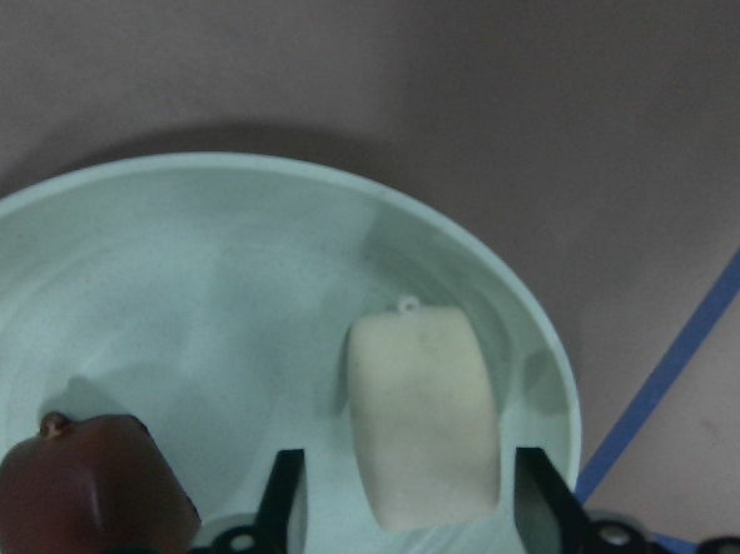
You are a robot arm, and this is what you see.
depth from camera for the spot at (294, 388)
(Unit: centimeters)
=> 17.8cm.
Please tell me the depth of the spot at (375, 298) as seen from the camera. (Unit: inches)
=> 6.6in.
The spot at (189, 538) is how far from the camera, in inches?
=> 6.8in.
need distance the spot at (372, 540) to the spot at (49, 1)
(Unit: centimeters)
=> 18.9cm.
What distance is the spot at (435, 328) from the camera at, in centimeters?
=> 15.5cm.
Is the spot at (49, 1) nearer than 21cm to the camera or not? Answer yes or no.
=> Yes.
